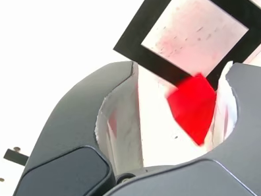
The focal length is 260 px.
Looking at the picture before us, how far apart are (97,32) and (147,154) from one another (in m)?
0.15

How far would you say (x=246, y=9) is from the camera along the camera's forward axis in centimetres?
20.5

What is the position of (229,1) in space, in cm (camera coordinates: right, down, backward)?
(8.0, -7.7, -20.2)

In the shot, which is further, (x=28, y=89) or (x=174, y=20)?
(x=28, y=89)

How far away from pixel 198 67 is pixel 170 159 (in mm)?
123

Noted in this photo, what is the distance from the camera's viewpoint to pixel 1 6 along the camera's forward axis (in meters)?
0.21

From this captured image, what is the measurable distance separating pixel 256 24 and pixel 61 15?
16.5 centimetres

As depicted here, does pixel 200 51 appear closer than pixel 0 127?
Yes

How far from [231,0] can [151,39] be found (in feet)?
0.24

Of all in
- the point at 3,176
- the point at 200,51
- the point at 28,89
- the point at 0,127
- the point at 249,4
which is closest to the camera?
the point at 249,4

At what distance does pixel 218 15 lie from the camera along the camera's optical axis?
0.21 metres

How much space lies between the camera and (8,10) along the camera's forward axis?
0.21 metres

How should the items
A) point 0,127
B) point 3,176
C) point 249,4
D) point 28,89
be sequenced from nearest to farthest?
point 249,4 < point 28,89 < point 0,127 < point 3,176

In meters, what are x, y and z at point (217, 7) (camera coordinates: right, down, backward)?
(0.071, -0.074, -0.205)

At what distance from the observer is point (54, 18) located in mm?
214

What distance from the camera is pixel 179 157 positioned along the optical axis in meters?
0.30

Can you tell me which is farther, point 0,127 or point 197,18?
point 0,127

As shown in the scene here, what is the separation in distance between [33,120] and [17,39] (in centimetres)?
9.1

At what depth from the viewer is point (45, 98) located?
26.0cm

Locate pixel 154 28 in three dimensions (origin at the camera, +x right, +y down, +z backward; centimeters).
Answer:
(2.0, -5.9, -21.6)

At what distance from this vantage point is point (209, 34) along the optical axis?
0.22m

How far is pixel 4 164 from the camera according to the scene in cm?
31.7

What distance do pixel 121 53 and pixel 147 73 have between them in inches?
1.22
